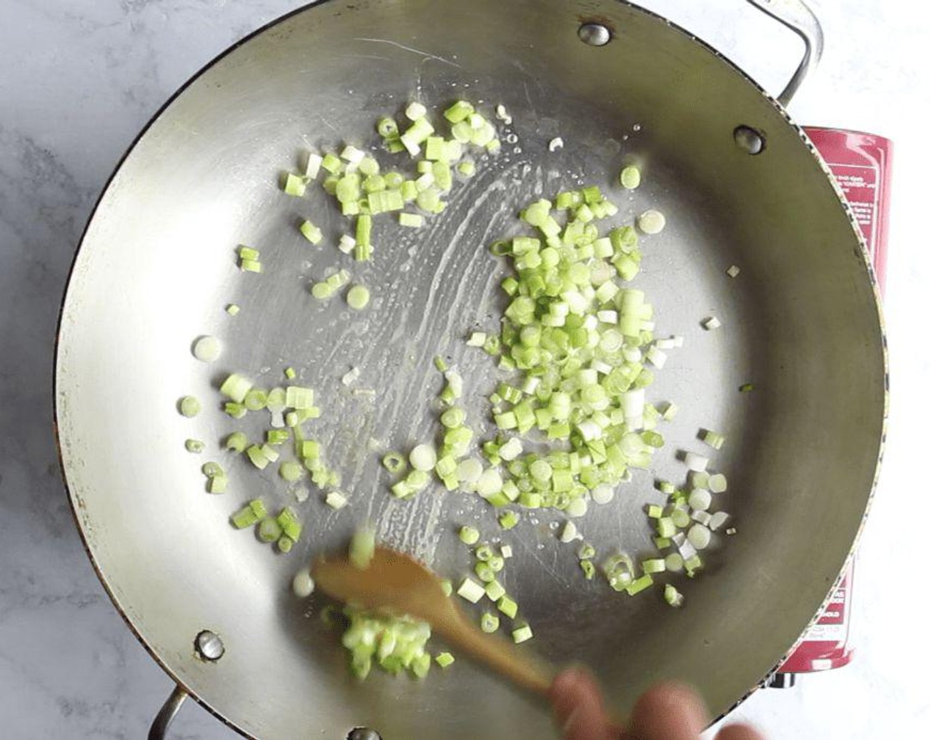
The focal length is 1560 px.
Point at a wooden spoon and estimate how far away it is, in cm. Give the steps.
Pixel: (429, 607)
Edge pixels: (321, 557), (551, 680)
Size in the image = √((551 − 321)² + (680 − 557)²) = 261 px
Actual size ≈ 12.0 cm
Distance from the camera = focal length × actual size ÷ size in the image = 1560 × 12.0 ÷ 261 = 71.7 cm
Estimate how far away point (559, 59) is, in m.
0.700
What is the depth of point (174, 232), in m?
0.693
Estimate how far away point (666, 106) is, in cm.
70.4
